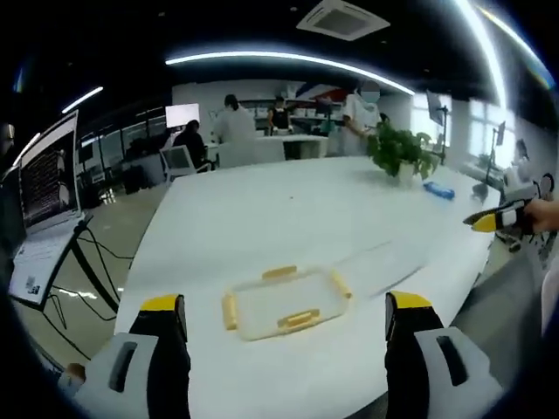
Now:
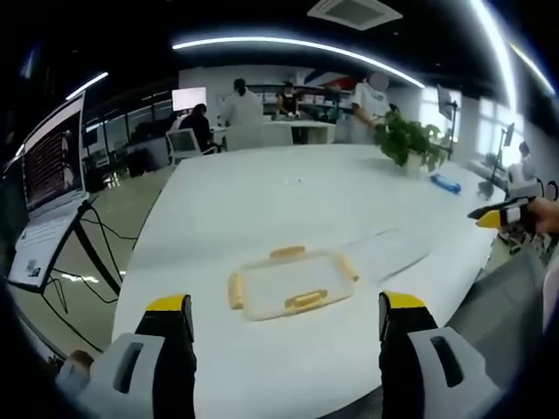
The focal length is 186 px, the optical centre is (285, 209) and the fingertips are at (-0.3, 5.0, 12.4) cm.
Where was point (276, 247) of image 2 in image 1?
[268, 268]
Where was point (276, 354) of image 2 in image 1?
[270, 373]
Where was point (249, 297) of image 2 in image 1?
[242, 318]
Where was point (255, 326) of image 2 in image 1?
[249, 346]
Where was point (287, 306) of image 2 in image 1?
[280, 326]
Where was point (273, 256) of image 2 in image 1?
[266, 276]
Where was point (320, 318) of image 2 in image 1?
[313, 336]
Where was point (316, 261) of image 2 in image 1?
[308, 280]
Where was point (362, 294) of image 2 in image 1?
[355, 311]
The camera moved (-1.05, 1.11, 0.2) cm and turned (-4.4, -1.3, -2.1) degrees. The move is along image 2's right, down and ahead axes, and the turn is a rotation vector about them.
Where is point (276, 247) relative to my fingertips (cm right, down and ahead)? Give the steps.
In image 1: (268, 268)
Lens distortion: small
Corrected for the turn = (268, 268) rotated by (4.4, 1.3, 2.1) degrees = (271, 252)
Parallax in x = 271 - 276 = -5 px, too small to triangulate
Depth by eye ~ 35.6 cm
Right of the camera = (x - centre x) * depth / focal length = (276 - 285) * 35.6 / 186 = -1.7 cm
Down from the camera = (y - centre y) * depth / focal length = (247 - 209) * 35.6 / 186 = 7.3 cm
Offset = (right, down, depth) - fingertips = (-1.7, 7.3, 35.6) - (-0.3, 5.0, 12.4) = (-1.4, 2.3, 23.2) cm
Between the fingers? no
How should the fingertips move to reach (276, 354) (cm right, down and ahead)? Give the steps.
In image 1: (270, 373)
Lens distortion: too large to triangulate
Depth by eye ~ 17.8 cm
Right of the camera ~ -1.1 cm
Down from the camera ~ 18.1 cm
Offset = (right, down, depth) - fingertips = (-1.1, 18.1, 17.8) - (-0.3, 5.0, 12.4) = (-0.8, 13.1, 5.4) cm
Between the fingers? no
